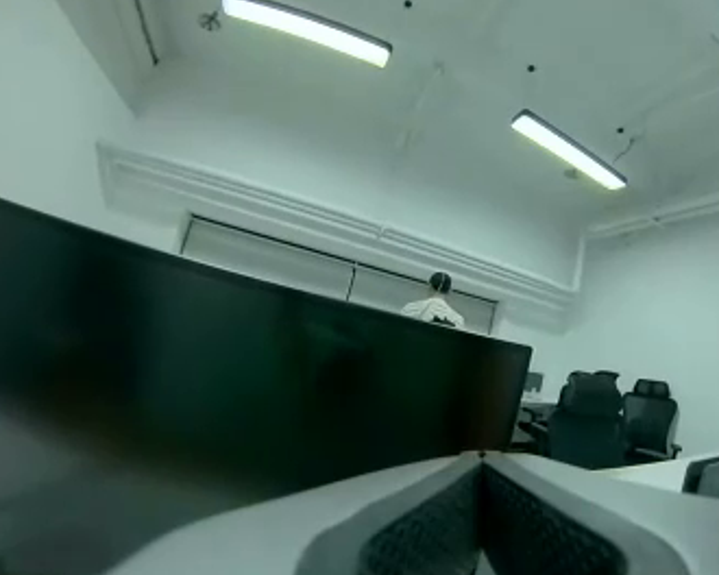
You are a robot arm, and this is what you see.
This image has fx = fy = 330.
**Tell me how much more distant the spot at x=354, y=194 is than the spot at x=380, y=401.
1. 6.70 m 2. 0.78 m 3. 3.27 m 4. 1.60 m**
3.

**Distance of the spot at x=630, y=225 from camera < 5 m?
1. No 2. Yes**
2.

**From the camera's point of view, is the spot at x=578, y=151 or the spot at x=672, y=194 farther away?
1. the spot at x=578, y=151 2. the spot at x=672, y=194**
2.

**What's the z-distance of the spot at x=253, y=59 from the camera?
1. 5.51 m 2. 3.17 m 3. 1.83 m**
2.

**Checking: how far is the spot at x=186, y=133 from my camera right now?
1. 2.40 m 2. 4.73 m 3. 1.71 m 4. 3.37 m**
4.

**Report the point-to-point distance between the spot at x=380, y=401 and the spot at x=672, y=194.
1. 2.14 m 2. 4.08 m**
2.

